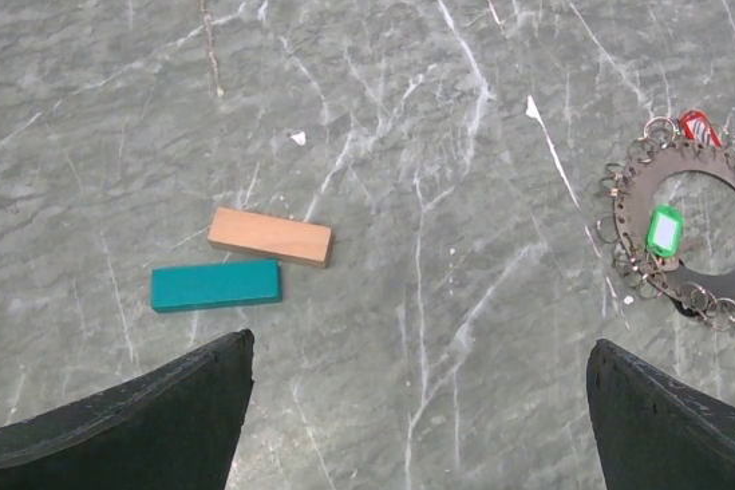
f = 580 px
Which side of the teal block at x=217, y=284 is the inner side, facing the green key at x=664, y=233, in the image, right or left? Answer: right
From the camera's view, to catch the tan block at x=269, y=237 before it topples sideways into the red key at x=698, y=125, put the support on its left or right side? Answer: right
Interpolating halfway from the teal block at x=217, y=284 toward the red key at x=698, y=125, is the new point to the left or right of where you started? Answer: right
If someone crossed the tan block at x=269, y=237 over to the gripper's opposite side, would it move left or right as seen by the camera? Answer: right
